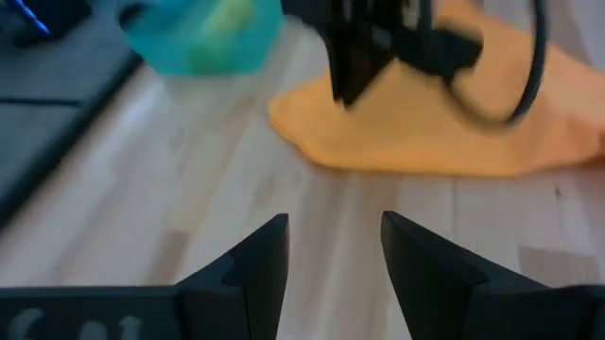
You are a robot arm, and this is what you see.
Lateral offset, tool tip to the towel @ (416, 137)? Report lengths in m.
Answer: That's 0.089m right.
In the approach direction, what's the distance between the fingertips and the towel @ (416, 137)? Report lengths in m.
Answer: 0.173m.
